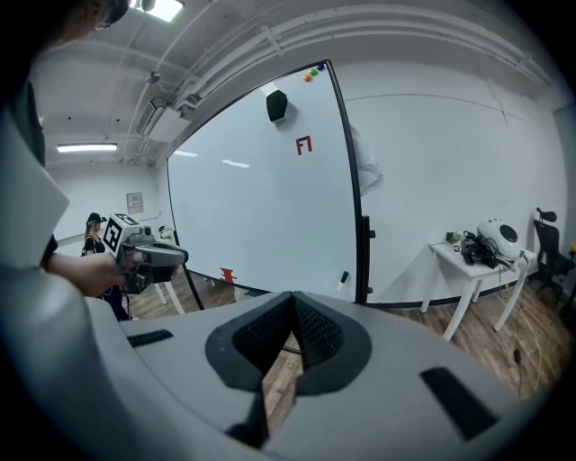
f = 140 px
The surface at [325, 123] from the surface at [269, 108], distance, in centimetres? 20.1 centimetres
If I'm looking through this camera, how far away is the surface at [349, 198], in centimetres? 38.6 centimetres
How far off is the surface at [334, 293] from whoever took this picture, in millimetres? 459 millimetres
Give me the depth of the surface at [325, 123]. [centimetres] 36.0 centimetres
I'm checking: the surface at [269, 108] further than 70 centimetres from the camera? no
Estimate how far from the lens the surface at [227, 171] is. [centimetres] 54.7 centimetres
